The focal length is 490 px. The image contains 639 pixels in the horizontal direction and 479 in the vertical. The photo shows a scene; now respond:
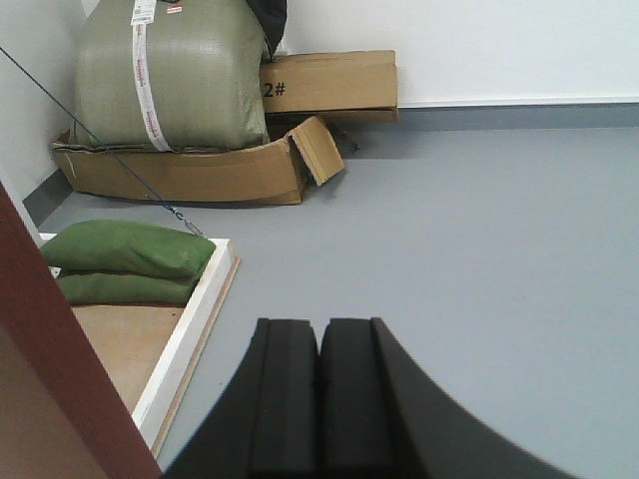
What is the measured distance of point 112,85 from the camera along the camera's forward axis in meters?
1.563

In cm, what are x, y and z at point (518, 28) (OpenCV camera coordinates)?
(72.8, -70.9, 181.1)

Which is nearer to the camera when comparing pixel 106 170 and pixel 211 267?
pixel 211 267

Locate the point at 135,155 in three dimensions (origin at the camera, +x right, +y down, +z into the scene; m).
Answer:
(-0.624, -0.232, 1.691)

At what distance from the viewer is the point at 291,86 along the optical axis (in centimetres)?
179.7

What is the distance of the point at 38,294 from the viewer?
1.109ft

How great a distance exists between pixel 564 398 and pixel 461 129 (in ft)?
4.183

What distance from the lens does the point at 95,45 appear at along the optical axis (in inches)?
61.88

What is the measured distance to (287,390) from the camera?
0.103 m

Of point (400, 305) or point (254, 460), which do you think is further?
point (400, 305)

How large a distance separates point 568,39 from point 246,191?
1.289m

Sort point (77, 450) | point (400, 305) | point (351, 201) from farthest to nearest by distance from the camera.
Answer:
1. point (351, 201)
2. point (400, 305)
3. point (77, 450)

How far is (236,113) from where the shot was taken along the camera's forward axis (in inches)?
61.53

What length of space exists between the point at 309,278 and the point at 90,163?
2.993ft

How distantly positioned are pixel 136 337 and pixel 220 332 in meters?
0.219

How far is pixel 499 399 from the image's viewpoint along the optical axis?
1088 millimetres

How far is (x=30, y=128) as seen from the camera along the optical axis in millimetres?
1776

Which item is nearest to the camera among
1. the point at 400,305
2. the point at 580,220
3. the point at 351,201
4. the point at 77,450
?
the point at 77,450

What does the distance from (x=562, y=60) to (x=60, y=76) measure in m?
1.901

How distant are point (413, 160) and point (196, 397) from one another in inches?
47.44

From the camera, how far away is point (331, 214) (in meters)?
1.706

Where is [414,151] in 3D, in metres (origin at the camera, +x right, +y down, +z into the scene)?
(0.387, -0.289, 1.988)
